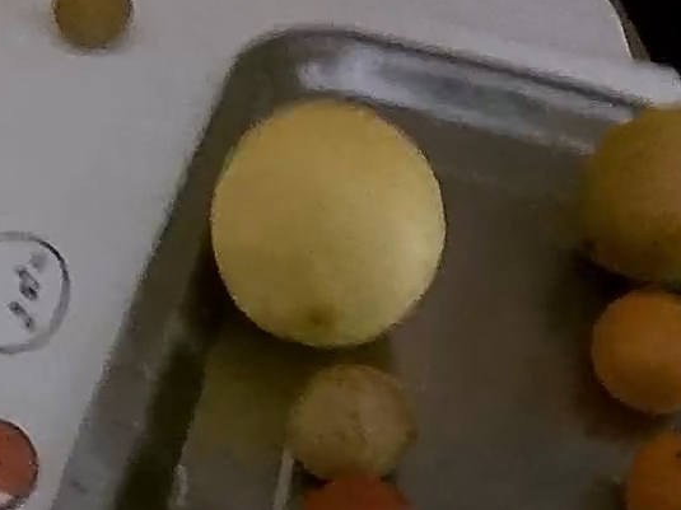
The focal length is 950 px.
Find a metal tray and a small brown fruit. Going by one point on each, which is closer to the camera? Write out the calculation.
Metal tray: at (499, 392), depth ≈ 23.9 cm
Small brown fruit: at (355, 420), depth ≈ 19.8 cm
Compare the depths: 19.8 < 23.9
Answer: small brown fruit
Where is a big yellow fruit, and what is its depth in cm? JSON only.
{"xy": [327, 220], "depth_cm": 21.0}
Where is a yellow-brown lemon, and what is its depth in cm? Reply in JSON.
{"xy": [676, 188], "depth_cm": 25.1}
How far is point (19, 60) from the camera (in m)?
0.295
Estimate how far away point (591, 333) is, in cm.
24.4
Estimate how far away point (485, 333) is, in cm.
25.3
